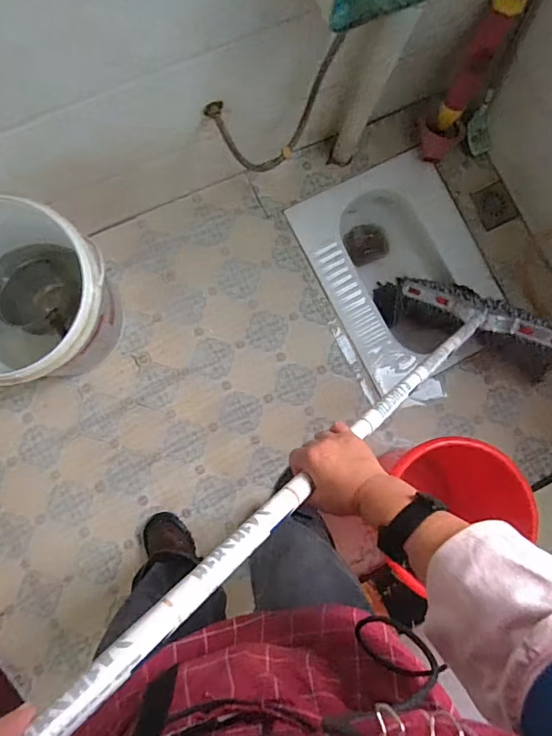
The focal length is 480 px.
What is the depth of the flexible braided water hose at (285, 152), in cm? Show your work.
Endpoints: (202, 113), (346, 36)
True span ~ 30.7 cm
Span in the image = sqrt((346 - 202)**2 + (113 - 36)**2) = 163 px
Distance = focal length * true span / span in the image = 480 * 30.7 / 163 = 90.4 cm
